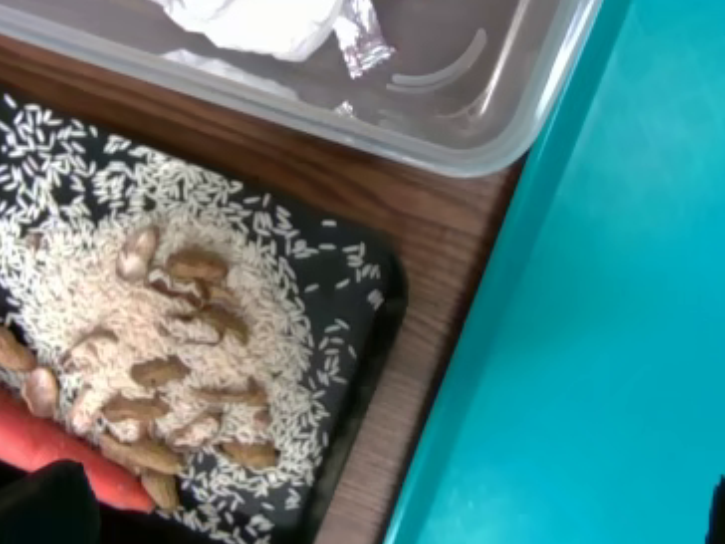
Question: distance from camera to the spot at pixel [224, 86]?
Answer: around 25.0 centimetres

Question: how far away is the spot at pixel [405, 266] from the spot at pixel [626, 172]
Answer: around 9.6 centimetres

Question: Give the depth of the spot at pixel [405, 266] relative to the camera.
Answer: around 27.1 centimetres

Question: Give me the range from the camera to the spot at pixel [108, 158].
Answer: around 27.7 centimetres

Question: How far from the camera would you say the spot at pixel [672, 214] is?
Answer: around 24.8 centimetres

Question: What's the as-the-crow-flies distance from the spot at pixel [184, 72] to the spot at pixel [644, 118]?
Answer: around 17.7 centimetres

